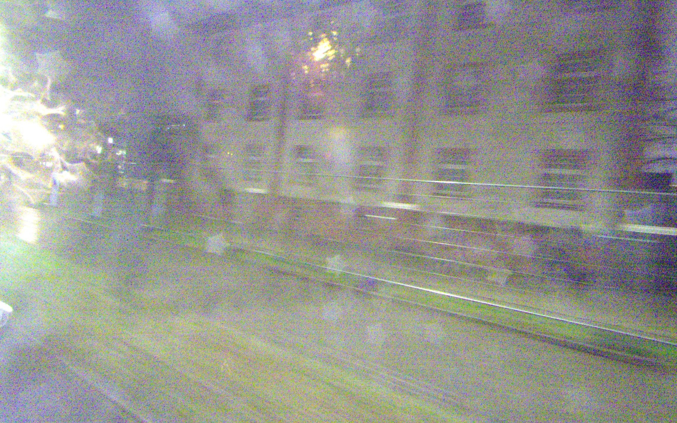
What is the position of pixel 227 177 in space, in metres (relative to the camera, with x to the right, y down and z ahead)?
(-6.73, -2.53, 20.88)

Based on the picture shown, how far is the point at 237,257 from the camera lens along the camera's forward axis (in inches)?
307

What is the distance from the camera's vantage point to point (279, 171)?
18795 mm

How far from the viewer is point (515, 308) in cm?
529

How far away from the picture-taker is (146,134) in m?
3.67

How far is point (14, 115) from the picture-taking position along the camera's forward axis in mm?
6910

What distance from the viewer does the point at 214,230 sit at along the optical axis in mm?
12161

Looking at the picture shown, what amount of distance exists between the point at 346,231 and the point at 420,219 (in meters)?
3.63

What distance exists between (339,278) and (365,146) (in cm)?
1063

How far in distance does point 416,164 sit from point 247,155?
1026cm

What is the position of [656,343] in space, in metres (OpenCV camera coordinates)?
(4.17, 1.55, 4.59)

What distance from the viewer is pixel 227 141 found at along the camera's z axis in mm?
21005

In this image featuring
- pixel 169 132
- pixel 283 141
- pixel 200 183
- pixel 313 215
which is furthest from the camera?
pixel 200 183

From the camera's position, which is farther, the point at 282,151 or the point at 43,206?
the point at 282,151

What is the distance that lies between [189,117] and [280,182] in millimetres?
8650

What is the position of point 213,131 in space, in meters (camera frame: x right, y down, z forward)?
(-7.89, -5.37, 21.72)

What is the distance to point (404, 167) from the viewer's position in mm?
15127

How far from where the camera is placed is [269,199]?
1903 centimetres

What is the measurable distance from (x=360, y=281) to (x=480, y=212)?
341 inches

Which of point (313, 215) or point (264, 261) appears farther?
point (313, 215)

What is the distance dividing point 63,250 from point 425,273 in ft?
24.8

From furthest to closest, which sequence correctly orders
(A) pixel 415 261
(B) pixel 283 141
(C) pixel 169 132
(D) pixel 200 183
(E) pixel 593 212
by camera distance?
(D) pixel 200 183, (B) pixel 283 141, (E) pixel 593 212, (A) pixel 415 261, (C) pixel 169 132

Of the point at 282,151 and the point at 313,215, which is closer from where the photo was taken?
the point at 313,215
